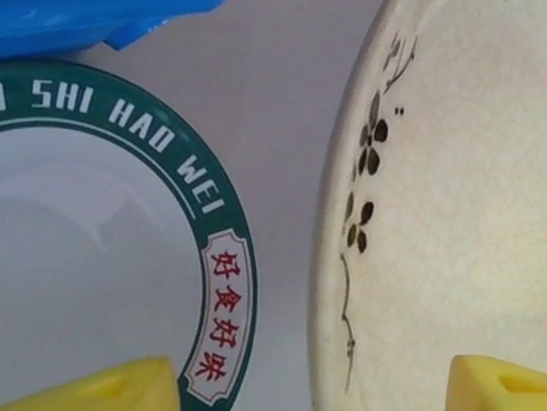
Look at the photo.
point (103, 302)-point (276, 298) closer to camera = point (103, 302)
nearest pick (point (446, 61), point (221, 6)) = point (446, 61)
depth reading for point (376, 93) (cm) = 9.1
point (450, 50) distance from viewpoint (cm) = 12.1
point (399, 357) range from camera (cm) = 11.7
